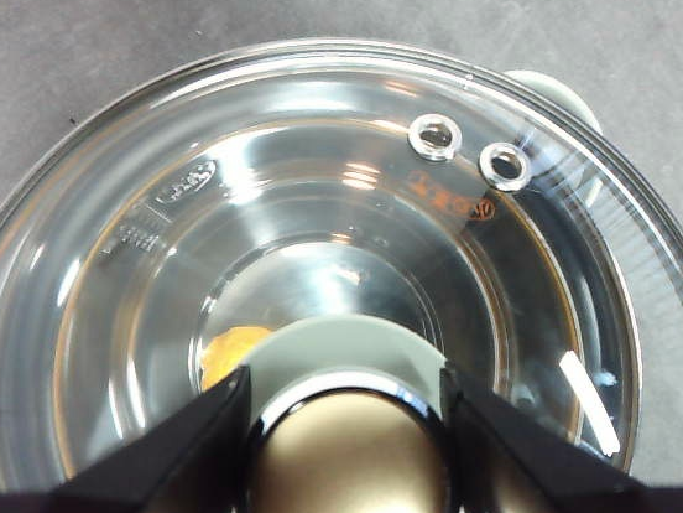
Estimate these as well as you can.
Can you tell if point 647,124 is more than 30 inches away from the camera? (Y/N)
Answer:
N.
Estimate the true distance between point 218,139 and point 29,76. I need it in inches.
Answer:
9.3
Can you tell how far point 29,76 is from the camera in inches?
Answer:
13.8
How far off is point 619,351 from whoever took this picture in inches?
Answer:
7.2
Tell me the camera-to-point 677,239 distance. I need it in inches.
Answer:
6.8
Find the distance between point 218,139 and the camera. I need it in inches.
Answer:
7.3
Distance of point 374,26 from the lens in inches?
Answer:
14.4
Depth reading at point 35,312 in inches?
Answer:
6.7
